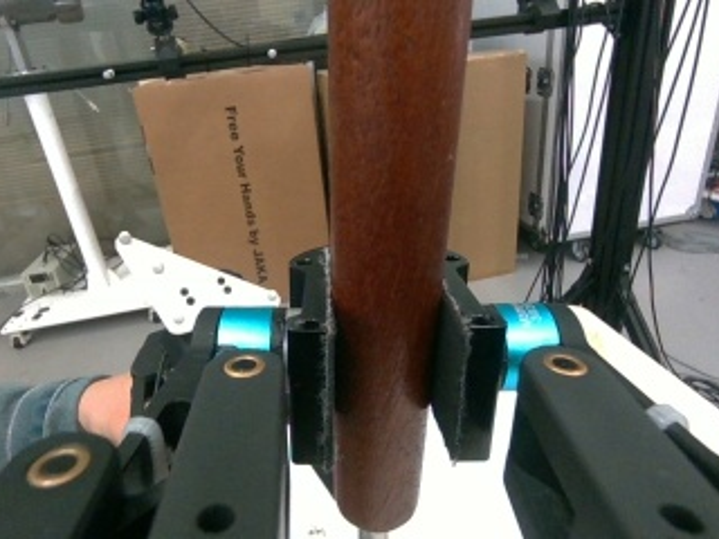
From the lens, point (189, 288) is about 25.6cm away.
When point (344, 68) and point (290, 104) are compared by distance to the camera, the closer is point (344, 68).
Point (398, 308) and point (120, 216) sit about 281.3cm from each other.
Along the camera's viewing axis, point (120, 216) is 256.1cm out.
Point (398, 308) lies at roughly 8.7cm from the camera.
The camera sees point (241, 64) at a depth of 103.3cm.
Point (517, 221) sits 232.3cm from the camera.
